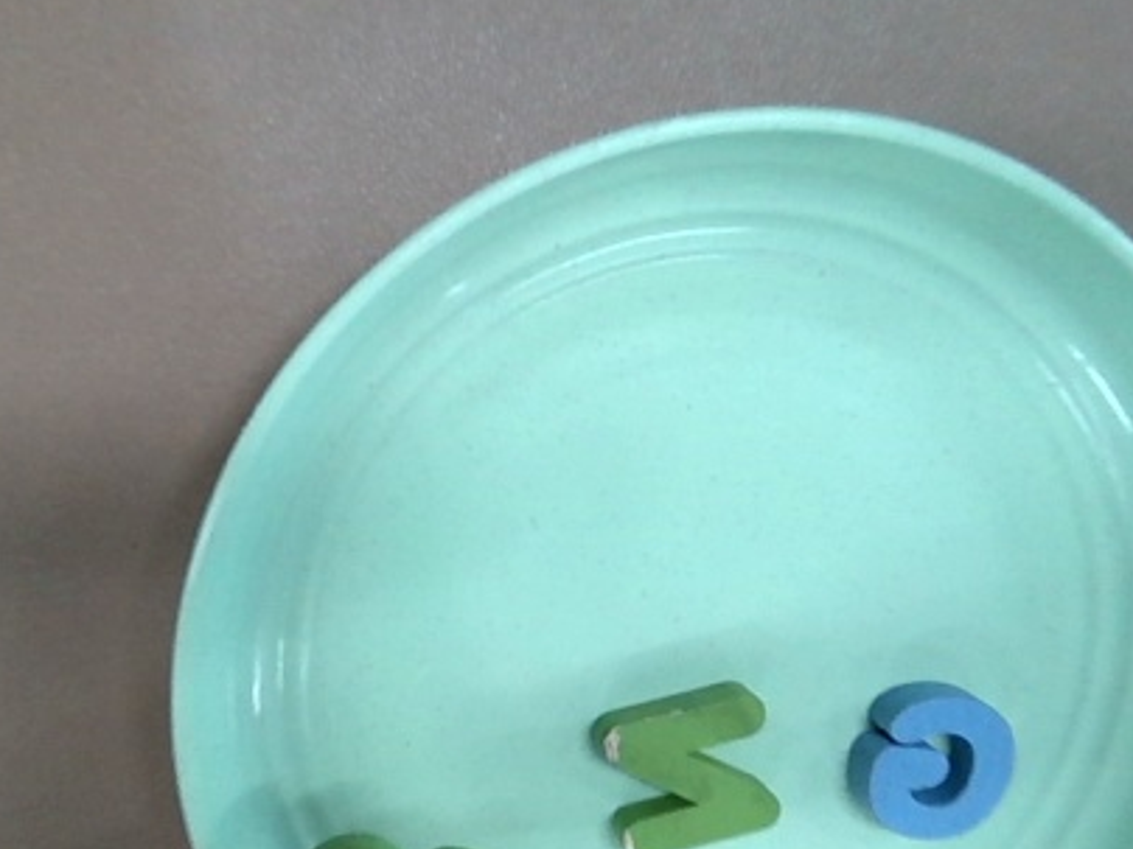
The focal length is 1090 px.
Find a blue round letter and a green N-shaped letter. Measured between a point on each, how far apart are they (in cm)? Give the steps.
Blue round letter: at (932, 760), depth ≈ 21.2 cm
Green N-shaped letter: at (691, 769), depth ≈ 20.6 cm
Offset in the image plane ≈ 4.9 cm
Depth offset = 21.2 − 20.6 = 0.6 cm
Total distance = √(offset in the image plane² + depth offset²) = √(4.9² + 0.6²) = 4.9 cm
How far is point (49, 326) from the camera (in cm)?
18.5
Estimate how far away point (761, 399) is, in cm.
19.7
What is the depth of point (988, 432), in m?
0.20
